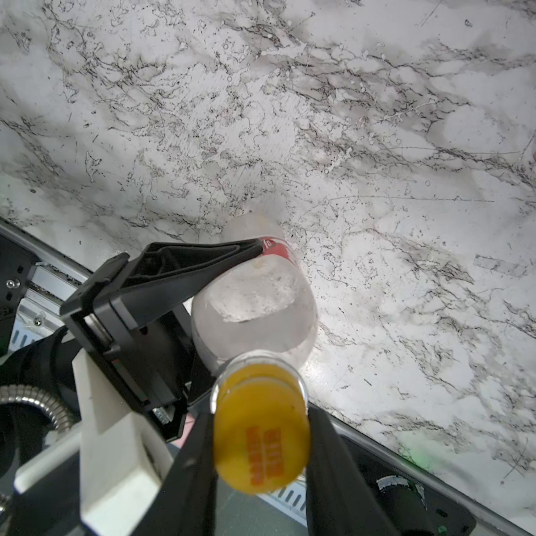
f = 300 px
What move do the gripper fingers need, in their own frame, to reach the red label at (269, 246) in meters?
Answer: 0.001m to the left, 0.017m up and 0.096m forward to reach the red label at (269, 246).
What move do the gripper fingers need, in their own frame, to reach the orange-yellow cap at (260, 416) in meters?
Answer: 0.003m to the left, 0.018m up and 0.009m back to reach the orange-yellow cap at (260, 416).
